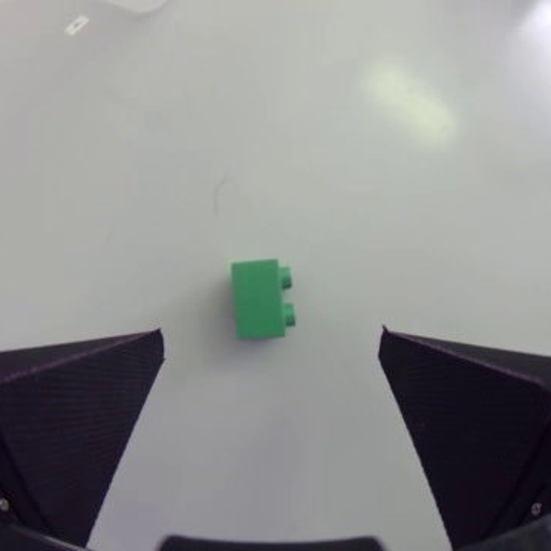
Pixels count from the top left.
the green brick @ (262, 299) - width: 2.0 cm
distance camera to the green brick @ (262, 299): 13.7 cm
